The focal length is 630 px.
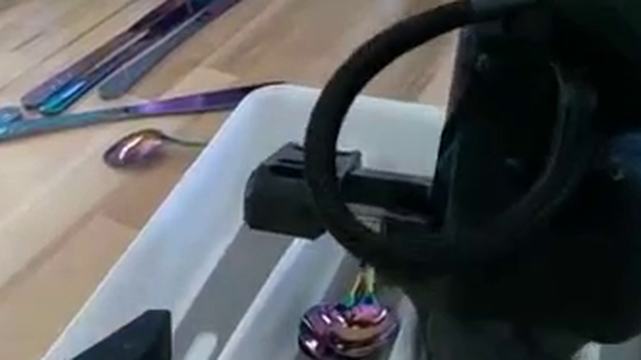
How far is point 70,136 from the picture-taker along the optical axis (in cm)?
42.3

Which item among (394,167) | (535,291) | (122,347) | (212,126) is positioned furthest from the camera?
(212,126)

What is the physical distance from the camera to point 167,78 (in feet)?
1.558

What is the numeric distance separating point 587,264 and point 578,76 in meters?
0.048

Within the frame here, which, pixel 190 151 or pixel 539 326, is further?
pixel 190 151

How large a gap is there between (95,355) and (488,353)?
0.175 ft

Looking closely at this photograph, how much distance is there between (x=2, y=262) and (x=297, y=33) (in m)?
0.293

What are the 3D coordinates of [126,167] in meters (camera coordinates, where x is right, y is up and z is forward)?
(-0.126, 0.008, 0.394)

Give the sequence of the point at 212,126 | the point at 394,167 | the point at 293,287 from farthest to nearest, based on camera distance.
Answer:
the point at 212,126, the point at 394,167, the point at 293,287

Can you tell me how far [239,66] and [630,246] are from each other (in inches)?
14.49

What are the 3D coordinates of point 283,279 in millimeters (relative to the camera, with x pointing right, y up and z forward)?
(-18, -48, 298)

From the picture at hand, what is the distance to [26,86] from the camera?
47.8 centimetres

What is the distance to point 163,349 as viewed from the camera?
9.3 cm

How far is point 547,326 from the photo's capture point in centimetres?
16.4

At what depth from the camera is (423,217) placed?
0.731 feet

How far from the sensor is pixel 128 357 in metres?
0.079

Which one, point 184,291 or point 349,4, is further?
point 349,4

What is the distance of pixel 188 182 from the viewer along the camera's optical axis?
1.006 ft

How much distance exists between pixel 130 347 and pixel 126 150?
34.0 centimetres

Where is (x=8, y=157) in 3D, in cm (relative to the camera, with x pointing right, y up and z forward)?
(-21.5, 1.6, 40.8)

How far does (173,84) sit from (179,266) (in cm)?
20.5

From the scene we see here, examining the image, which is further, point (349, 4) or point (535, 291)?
point (349, 4)

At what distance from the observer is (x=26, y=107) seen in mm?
452
